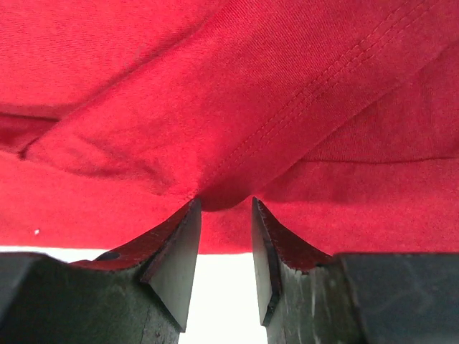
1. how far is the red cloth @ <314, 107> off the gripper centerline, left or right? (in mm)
right: 39 mm
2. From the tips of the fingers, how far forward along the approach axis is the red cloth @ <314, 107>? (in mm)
18 mm
